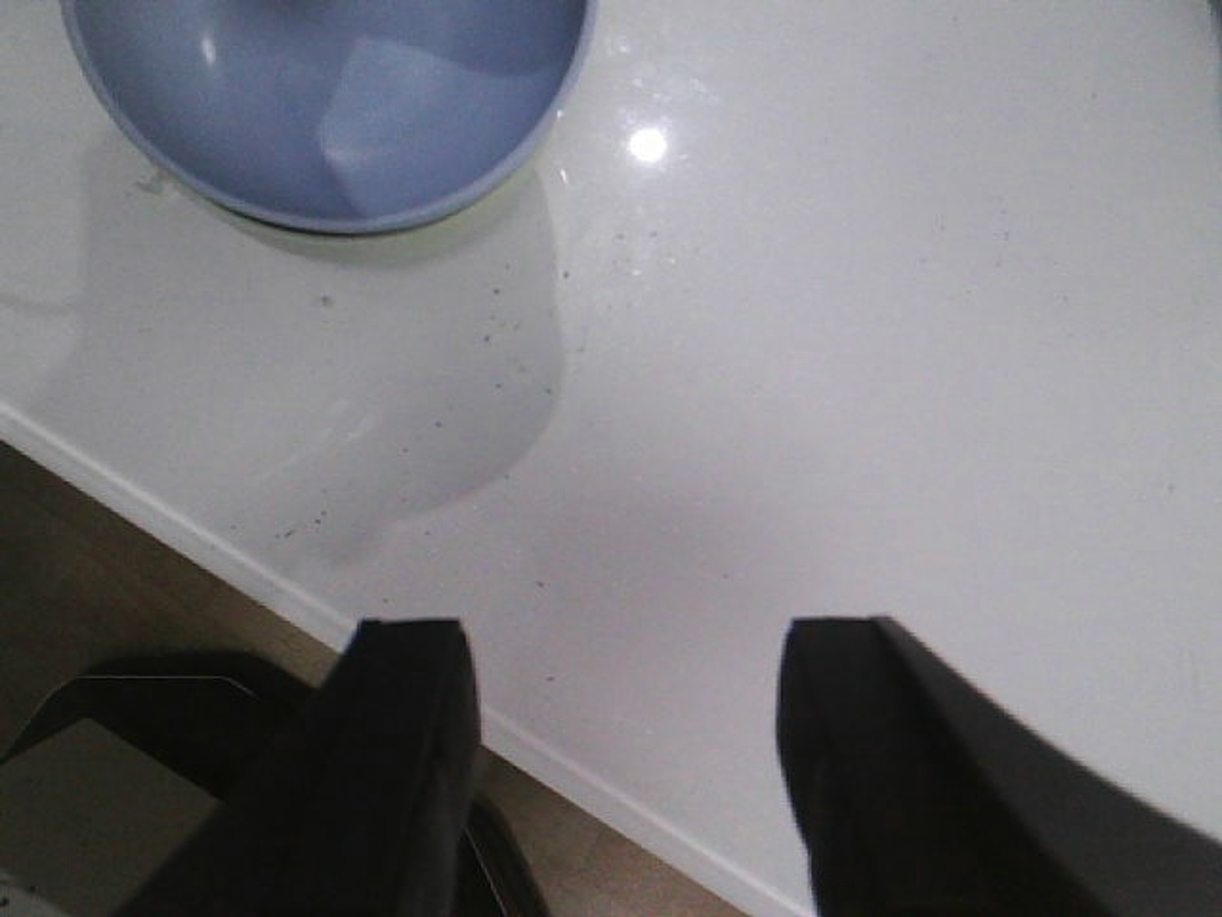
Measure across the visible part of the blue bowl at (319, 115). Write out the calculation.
Real size: about 11.8 cm
Opposite edges: (113, 117), (552, 117)
Apparent size = 552 - 113 = 439 px
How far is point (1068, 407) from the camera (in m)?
0.322
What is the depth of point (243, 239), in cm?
32.2
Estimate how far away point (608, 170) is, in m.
0.337
